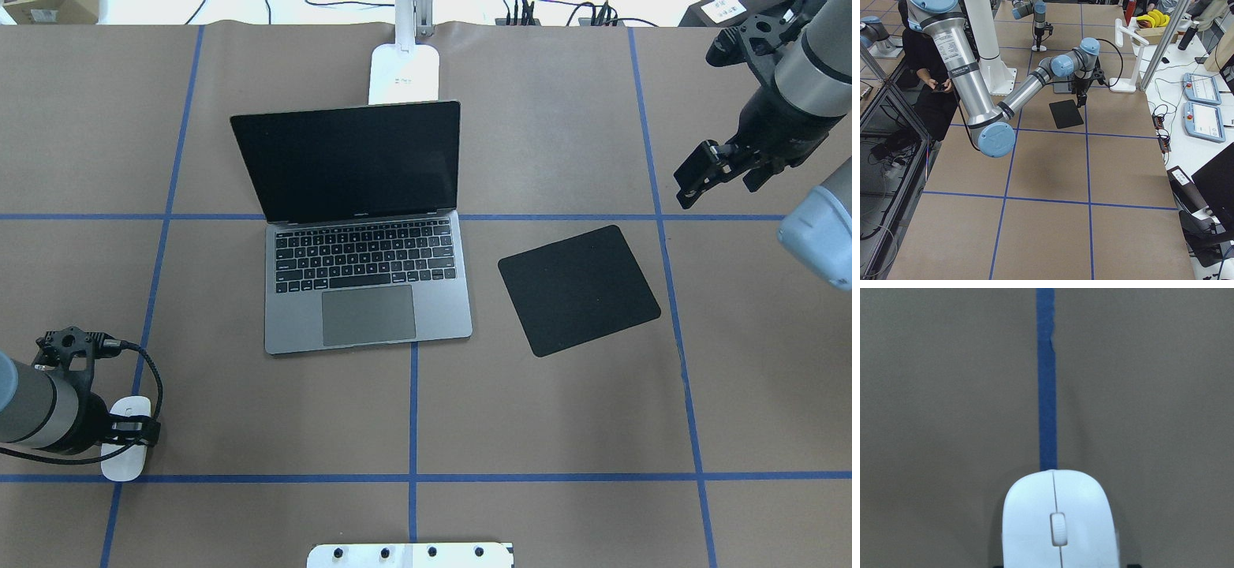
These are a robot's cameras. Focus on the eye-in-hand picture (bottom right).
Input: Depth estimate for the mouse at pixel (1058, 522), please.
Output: 5.5 in
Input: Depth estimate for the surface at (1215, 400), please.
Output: 6.1 in
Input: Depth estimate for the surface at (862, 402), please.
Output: 6.1 in
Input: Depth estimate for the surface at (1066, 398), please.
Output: 6.1 in
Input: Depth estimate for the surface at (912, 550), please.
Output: 6.3 in
